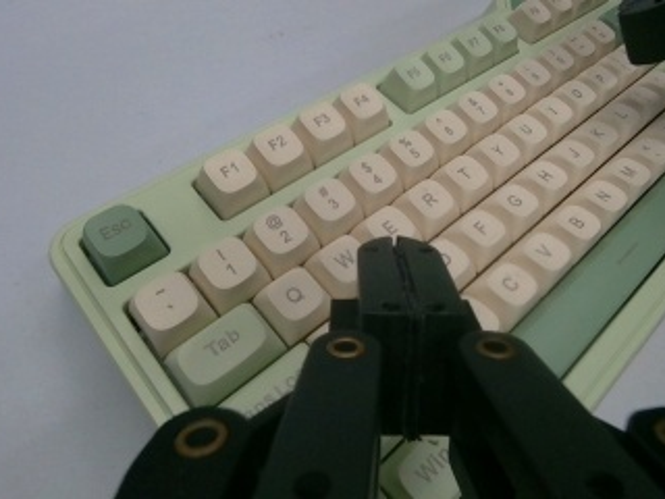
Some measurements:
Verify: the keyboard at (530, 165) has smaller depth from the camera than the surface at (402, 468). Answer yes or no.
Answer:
no
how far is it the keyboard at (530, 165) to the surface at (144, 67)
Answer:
around 18.7 centimetres
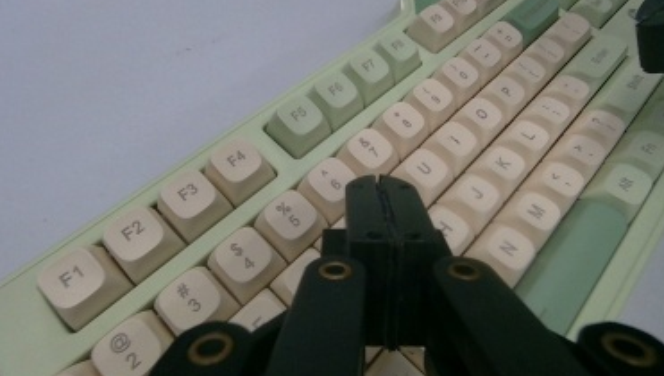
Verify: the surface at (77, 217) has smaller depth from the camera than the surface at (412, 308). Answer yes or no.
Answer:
no
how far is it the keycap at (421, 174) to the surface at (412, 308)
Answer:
around 6.5 centimetres
